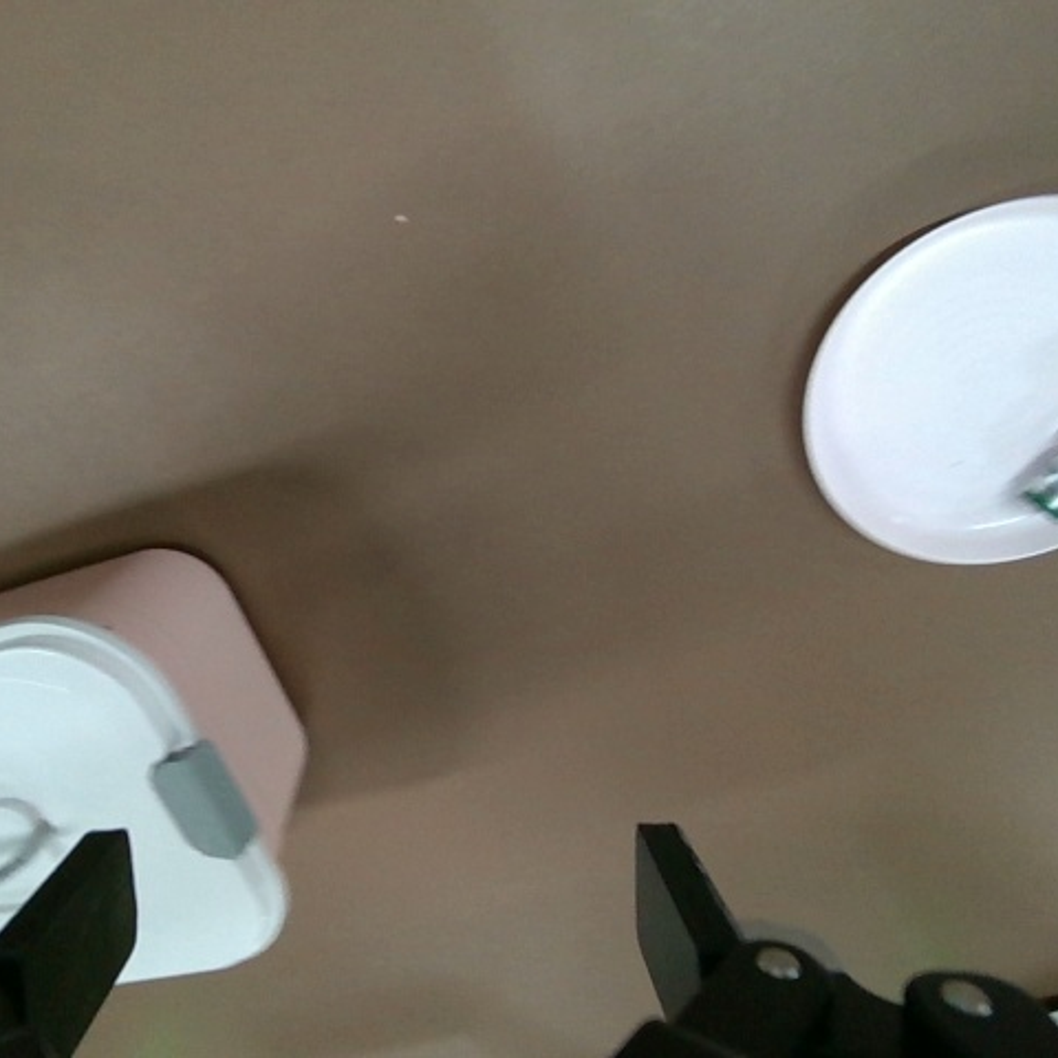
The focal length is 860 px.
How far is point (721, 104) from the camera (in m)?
0.398
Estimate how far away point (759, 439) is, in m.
0.464
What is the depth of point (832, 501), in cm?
45.4
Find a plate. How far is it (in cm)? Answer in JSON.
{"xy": [957, 362], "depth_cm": 42.5}
